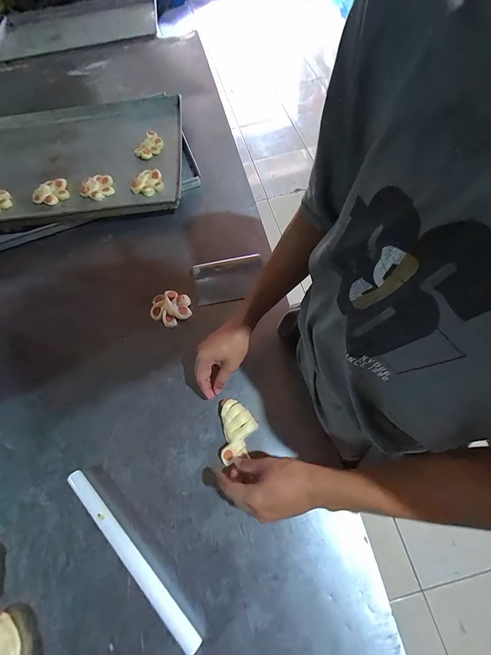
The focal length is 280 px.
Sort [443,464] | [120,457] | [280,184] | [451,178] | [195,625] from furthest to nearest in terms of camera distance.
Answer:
[280,184], [120,457], [195,625], [443,464], [451,178]

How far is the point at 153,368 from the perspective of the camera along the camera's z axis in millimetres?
563

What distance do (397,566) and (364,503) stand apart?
1.150 meters

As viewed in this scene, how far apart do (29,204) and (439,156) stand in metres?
0.876

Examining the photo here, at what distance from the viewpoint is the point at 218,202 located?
0.718 m

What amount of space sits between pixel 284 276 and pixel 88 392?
0.422 m

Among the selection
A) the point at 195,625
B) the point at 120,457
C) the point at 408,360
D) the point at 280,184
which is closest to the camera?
the point at 408,360

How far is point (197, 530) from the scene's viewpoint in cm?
44.8

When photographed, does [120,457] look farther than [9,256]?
No

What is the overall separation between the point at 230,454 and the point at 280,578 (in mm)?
174

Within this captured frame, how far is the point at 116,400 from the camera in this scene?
0.538 m

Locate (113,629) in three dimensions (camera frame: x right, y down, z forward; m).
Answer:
(-0.186, 0.425, 0.421)

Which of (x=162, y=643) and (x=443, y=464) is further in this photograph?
(x=162, y=643)

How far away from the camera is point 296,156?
2053 mm

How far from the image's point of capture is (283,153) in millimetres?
2030

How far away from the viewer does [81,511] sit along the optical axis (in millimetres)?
480

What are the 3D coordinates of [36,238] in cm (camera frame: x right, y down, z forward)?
(-52.1, -22.5, 69.7)

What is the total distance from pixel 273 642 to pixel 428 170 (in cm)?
57.2

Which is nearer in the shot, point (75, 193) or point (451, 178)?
point (451, 178)

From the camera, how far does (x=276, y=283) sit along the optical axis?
0.454 m

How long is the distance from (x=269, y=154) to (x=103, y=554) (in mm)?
2272

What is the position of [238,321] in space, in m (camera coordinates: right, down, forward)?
(-0.012, -0.011, 0.465)

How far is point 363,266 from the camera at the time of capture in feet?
0.900
